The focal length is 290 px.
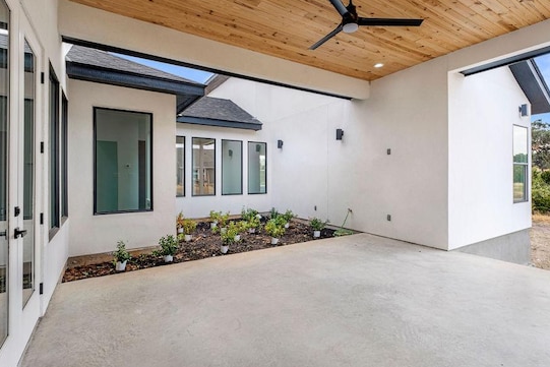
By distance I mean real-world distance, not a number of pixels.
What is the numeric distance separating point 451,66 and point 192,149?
681 centimetres

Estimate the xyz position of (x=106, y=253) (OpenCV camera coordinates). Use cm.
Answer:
(-280, 116, 507)

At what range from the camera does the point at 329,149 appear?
299 inches

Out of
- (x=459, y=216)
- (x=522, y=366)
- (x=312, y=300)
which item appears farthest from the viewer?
(x=459, y=216)

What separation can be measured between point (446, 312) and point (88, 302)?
3.70 m

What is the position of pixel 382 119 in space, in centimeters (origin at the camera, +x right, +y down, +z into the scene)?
(233, -138, 607)

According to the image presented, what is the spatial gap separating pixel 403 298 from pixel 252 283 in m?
1.78

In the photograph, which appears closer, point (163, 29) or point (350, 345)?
point (350, 345)

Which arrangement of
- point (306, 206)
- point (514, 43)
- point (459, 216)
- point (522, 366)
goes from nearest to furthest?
point (522, 366) → point (514, 43) → point (459, 216) → point (306, 206)

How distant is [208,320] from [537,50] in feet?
18.1

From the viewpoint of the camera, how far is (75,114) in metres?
4.84

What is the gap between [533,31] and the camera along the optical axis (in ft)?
12.3

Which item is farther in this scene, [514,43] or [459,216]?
[459,216]

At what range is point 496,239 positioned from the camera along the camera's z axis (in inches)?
232

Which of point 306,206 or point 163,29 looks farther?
point 306,206

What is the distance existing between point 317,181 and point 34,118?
6.38 metres

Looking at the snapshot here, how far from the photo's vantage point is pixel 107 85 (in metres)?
4.99

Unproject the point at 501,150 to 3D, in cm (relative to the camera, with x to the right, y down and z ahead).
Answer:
(486, -70, 592)

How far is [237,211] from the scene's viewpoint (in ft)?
30.7

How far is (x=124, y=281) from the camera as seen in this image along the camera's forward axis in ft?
12.6

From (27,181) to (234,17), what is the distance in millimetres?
2921

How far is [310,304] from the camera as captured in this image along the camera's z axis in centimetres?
307

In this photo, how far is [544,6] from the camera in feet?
10.9
